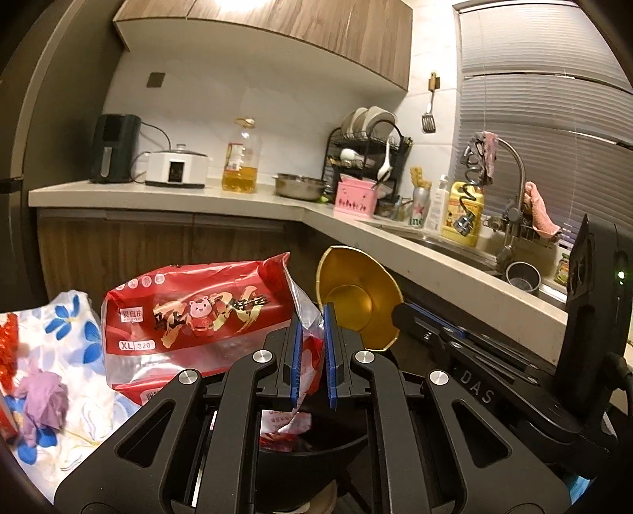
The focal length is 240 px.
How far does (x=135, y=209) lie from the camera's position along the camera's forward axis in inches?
21.62

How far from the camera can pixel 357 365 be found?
7.5 centimetres

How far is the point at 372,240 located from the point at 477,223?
537mm

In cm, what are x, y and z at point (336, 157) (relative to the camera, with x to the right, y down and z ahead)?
(12.7, -53.6, 130.0)

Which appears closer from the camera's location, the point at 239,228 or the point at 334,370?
the point at 334,370

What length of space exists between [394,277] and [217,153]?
41.89 inches

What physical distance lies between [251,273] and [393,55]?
55.70 inches

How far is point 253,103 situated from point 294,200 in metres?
0.616

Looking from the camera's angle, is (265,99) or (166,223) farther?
(265,99)

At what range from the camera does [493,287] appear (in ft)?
0.791

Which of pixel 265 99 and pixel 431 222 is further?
pixel 265 99

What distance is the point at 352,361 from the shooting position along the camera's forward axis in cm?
7.7

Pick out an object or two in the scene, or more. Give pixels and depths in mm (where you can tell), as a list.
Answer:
- oil bottle (240, 158): 942 mm
- cup (356, 301)
- crumpled purple wad (44, 399)
- red plastic package bag (190, 316): 128 mm
- black trash bin (317, 455): 109 mm
- floral cloth (75, 356)

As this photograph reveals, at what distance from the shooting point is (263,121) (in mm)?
1135

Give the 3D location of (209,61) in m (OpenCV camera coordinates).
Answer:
(-0.549, -1.000, 0.877)

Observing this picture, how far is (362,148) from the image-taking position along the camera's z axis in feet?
3.600

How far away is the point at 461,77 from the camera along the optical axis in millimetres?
764

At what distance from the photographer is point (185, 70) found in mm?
845
